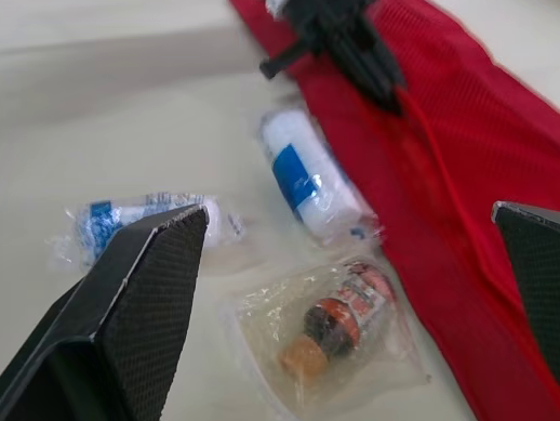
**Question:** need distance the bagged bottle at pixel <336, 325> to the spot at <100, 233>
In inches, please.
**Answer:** Roughly 4.9 inches.

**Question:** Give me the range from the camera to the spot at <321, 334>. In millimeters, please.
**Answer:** Depth: 203 millimeters.

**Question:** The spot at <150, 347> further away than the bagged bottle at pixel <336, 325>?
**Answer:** No

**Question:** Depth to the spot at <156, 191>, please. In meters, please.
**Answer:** 0.260 meters from the camera.

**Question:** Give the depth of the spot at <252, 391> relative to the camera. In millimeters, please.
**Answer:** It's about 195 millimeters away.

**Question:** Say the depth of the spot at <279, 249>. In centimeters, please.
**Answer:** Approximately 24.1 centimeters.

